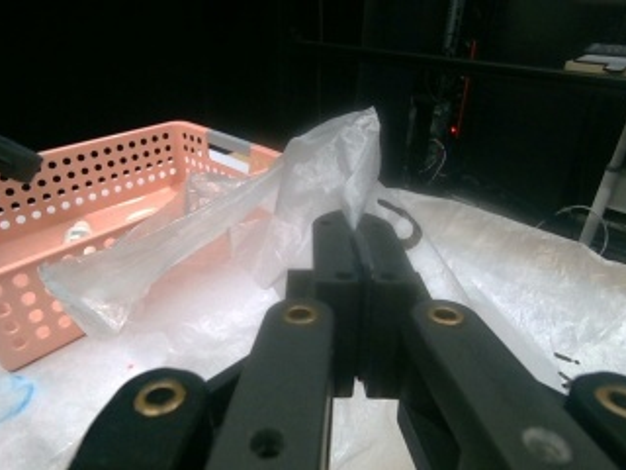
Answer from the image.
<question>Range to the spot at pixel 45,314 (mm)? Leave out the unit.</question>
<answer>290</answer>
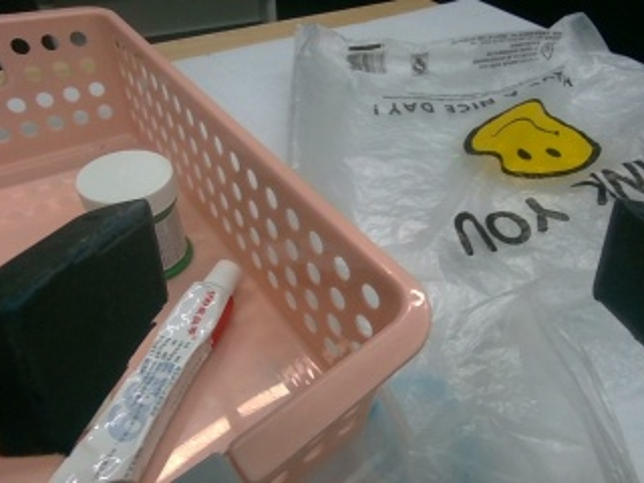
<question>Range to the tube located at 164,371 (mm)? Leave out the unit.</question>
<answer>175</answer>
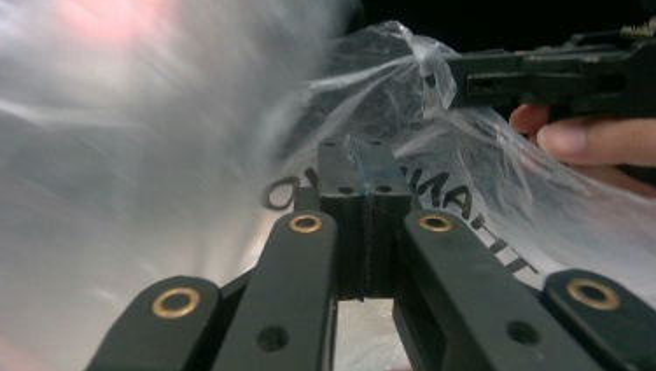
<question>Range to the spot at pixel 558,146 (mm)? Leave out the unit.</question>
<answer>166</answer>
